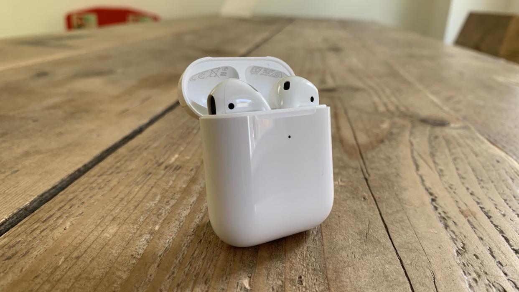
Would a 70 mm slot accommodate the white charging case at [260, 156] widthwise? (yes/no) yes
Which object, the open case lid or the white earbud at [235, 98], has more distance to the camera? open case lid
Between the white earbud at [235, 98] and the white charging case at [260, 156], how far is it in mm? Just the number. 20
